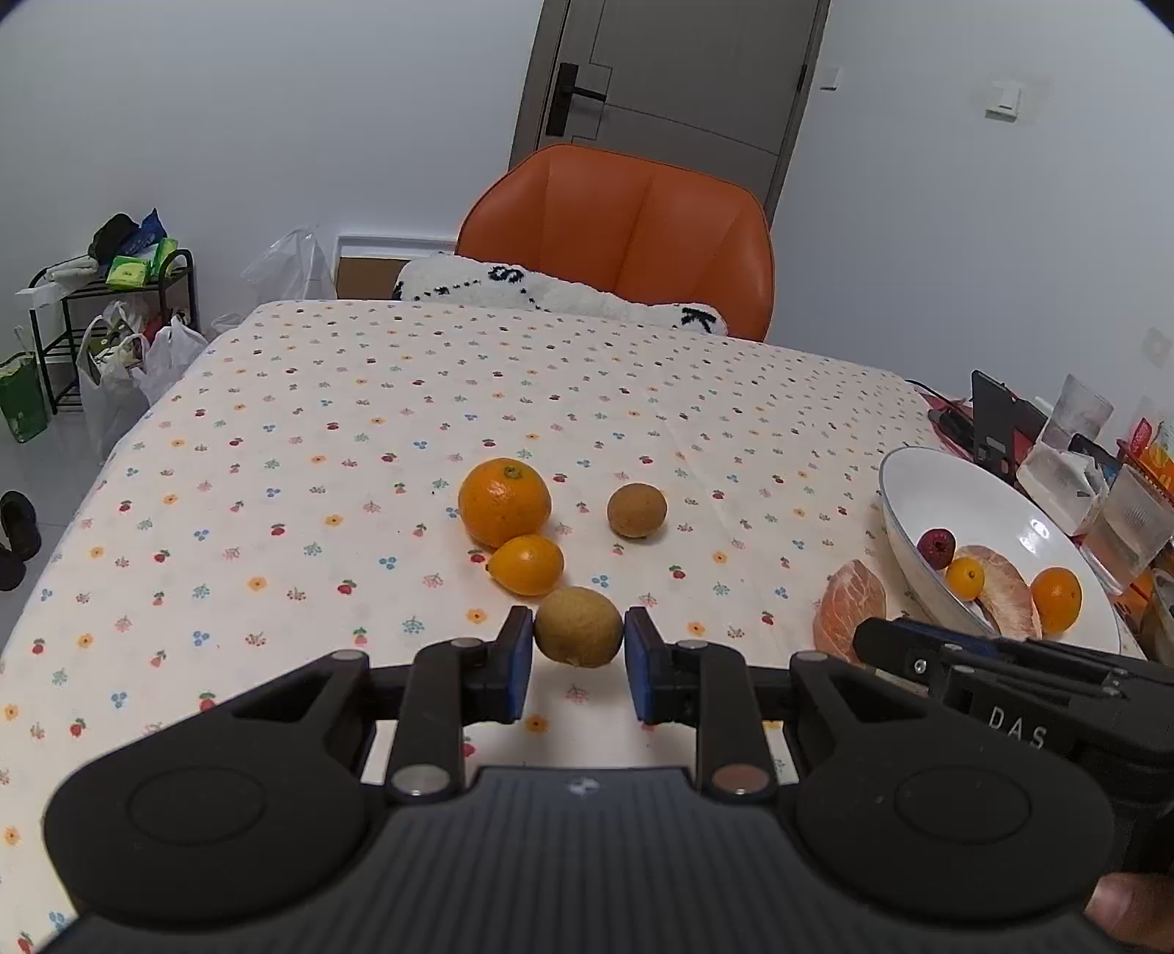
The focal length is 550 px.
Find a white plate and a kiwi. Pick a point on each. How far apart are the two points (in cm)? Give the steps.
White plate: pixel (927, 488), depth: about 31.8 cm
Kiwi: pixel (577, 624), depth: about 15.1 cm
Gap across the image: about 23.8 cm
Depth gap = 31.8 - 15.1 = 16.7 cm
Straight-line distance = sqrt(gap across the image^2 + depth gap^2) = sqrt(23.8^2 + 16.7^2) = 29.1 cm
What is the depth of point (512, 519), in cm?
21.7
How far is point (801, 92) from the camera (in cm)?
133.0
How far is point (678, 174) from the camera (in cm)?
75.5
